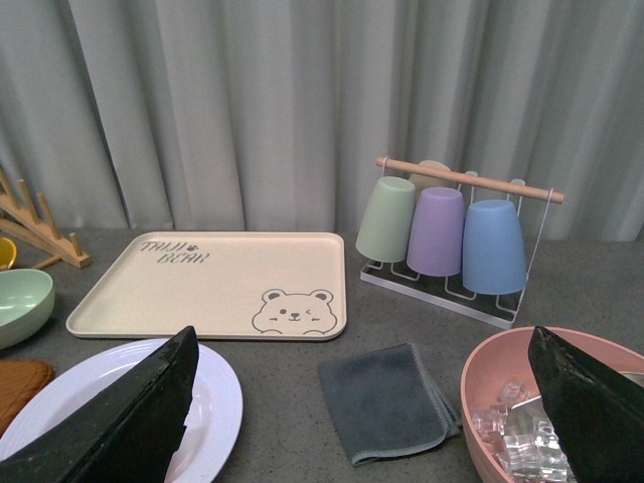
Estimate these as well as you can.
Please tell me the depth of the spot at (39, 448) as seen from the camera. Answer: 2.5 in.
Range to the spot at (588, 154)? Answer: 26.9 in.
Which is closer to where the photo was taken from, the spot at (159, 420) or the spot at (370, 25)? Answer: The spot at (159, 420).
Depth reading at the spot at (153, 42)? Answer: 24.7 in.
